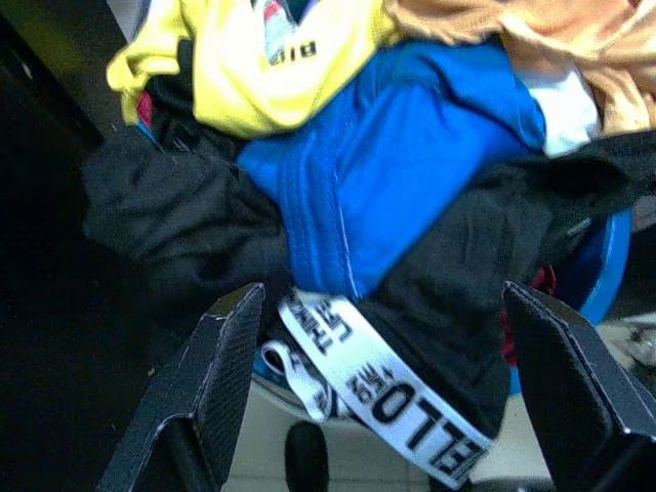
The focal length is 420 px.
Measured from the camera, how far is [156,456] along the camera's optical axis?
6.3cm

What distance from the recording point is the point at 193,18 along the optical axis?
22.3cm

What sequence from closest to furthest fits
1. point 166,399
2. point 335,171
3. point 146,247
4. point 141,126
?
point 166,399
point 146,247
point 335,171
point 141,126

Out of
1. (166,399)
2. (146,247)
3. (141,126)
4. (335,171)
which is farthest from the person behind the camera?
(141,126)

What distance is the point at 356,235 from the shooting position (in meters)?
0.20

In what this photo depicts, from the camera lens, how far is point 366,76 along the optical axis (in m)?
0.22

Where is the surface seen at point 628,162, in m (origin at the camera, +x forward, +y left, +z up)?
(0.182, -0.128, 0.036)

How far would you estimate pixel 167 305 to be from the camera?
194 mm

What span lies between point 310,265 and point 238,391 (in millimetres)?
120

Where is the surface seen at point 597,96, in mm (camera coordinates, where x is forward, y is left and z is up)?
(230, -145, 82)

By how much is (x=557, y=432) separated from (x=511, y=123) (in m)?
0.17

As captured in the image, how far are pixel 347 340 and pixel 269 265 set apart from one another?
0.171 ft

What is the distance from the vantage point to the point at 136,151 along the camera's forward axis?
0.22 metres

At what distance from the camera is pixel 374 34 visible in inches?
8.47

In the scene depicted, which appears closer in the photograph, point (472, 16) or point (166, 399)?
point (166, 399)

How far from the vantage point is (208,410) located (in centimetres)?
7.2

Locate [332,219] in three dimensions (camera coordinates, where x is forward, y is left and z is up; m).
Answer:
(0.203, 0.001, 0.013)

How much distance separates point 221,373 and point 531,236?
0.16 metres

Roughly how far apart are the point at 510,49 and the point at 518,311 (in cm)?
16.5

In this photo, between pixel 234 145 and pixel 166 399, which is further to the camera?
pixel 234 145

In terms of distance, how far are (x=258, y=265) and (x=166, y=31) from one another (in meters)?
0.15

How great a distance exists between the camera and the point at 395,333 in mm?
194

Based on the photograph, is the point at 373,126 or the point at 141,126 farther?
the point at 141,126
